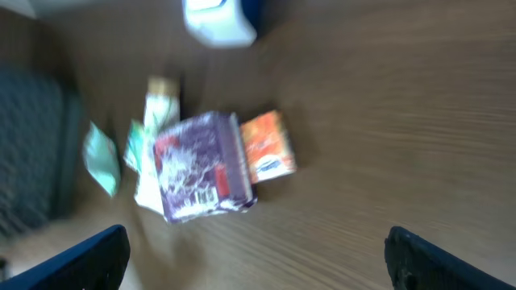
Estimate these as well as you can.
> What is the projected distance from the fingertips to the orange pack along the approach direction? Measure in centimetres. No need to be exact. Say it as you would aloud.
Twenty centimetres.
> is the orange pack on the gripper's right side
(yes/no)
Yes.
